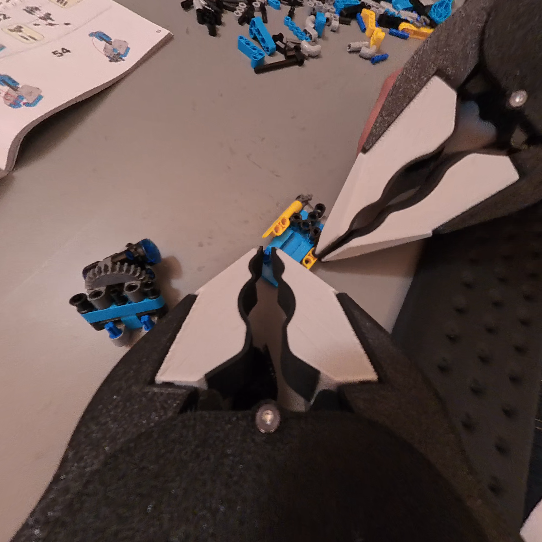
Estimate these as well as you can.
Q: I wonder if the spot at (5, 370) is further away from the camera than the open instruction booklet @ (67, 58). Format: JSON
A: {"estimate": false}
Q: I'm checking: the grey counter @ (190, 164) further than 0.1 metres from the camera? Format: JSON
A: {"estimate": true}
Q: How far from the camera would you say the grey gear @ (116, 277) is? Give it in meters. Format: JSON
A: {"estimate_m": 0.114}
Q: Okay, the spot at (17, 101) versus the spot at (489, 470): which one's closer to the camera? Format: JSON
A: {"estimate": "spot at (489, 470)"}
